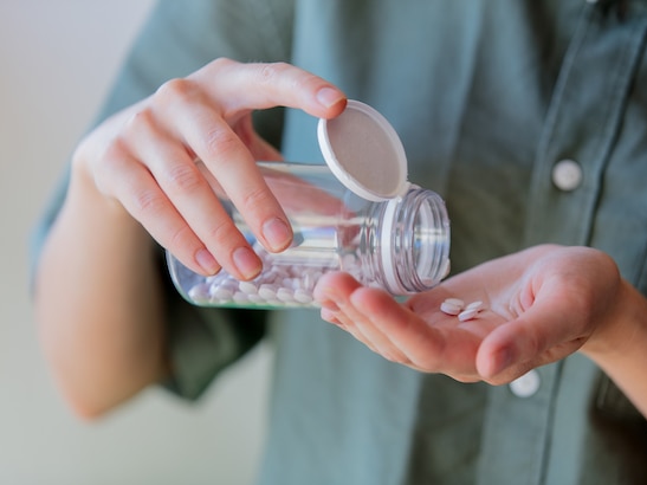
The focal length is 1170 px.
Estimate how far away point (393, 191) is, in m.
0.465
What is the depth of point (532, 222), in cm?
56.5
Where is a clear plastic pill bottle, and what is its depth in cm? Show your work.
Location: (340, 224)
Edge pixels: (186, 297), (429, 191)
Size in pixels = √((429 - 186)² + (297 - 191)²) = 265 px
Real size ≈ 11.3 cm
Distance = focal length · real size / size in pixels = 1170 · 11.3 / 265 = 49.9 cm
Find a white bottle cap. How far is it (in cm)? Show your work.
Location: (364, 153)
Edge pixels: (337, 116), (396, 196)
Size in pixels = √((396 - 337)² + (196 - 116)²) = 99 px
Real size ≈ 3.9 cm
Distance = focal length · real size / size in pixels = 1170 · 3.9 / 99 = 46.1 cm
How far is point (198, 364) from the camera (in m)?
0.646
